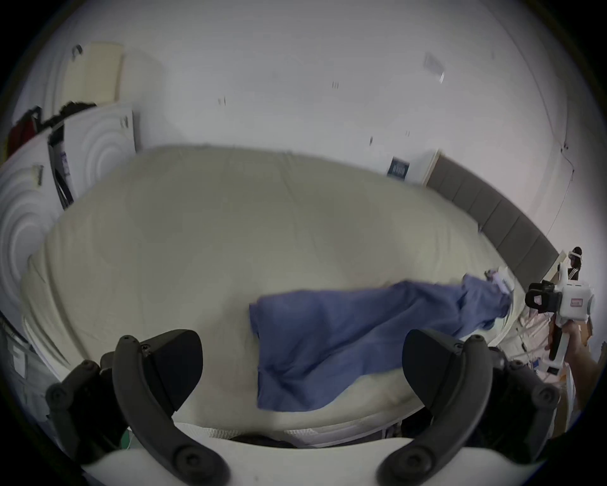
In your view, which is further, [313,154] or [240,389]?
[313,154]

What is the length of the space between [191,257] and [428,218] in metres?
0.862

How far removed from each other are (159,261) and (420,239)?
694mm

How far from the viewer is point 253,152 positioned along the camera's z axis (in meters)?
0.838

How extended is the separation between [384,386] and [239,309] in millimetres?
243

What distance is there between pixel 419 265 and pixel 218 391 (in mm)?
496

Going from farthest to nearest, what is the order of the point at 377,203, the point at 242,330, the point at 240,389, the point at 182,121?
the point at 182,121 → the point at 377,203 → the point at 242,330 → the point at 240,389

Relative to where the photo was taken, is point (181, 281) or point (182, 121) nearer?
point (181, 281)

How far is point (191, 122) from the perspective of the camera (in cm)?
80.2

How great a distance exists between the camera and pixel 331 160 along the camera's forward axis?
1.023 metres

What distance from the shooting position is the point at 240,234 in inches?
13.94

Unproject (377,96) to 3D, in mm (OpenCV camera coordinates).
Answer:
(474, -940, 835)

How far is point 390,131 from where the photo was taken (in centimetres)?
100.0

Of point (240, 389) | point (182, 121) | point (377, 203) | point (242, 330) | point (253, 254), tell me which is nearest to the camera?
point (240, 389)

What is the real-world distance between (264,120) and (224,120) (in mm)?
244

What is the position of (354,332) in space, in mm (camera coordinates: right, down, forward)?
(75, 130, 237)

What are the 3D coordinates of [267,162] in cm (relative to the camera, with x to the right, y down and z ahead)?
(-15.6, -35.5, 72.6)

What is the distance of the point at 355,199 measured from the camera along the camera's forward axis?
0.608 m

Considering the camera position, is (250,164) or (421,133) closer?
(250,164)

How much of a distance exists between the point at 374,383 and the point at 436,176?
1.466 m

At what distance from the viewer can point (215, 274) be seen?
0.896ft

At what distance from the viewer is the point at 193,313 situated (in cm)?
21.7

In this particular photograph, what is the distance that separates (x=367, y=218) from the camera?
0.522m
